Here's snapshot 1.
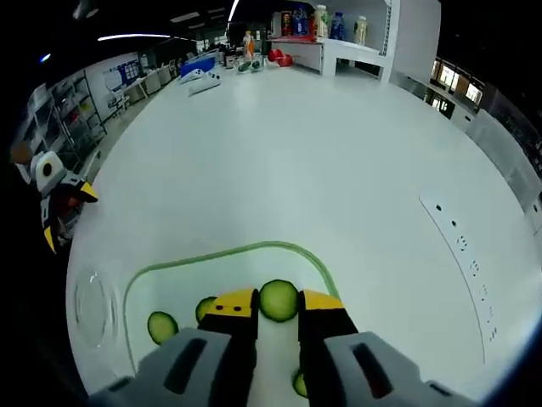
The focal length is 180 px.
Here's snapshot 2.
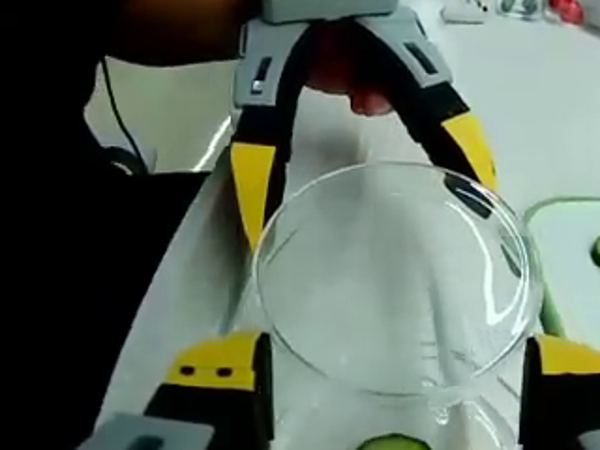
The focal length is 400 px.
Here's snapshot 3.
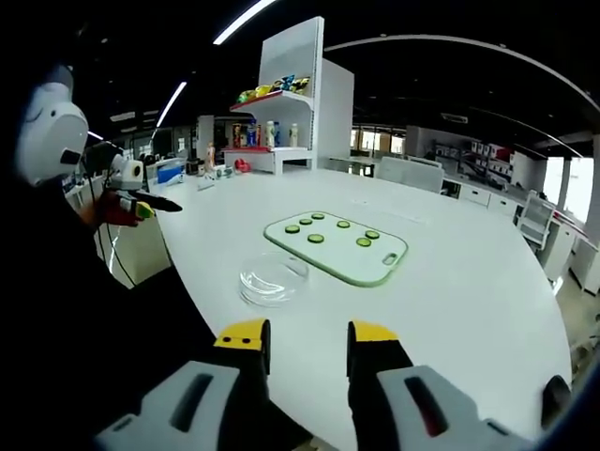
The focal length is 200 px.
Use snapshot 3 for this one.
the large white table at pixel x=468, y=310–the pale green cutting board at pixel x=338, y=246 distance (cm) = 28
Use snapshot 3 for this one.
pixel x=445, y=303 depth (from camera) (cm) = 24
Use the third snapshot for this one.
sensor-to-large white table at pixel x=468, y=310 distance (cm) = 21
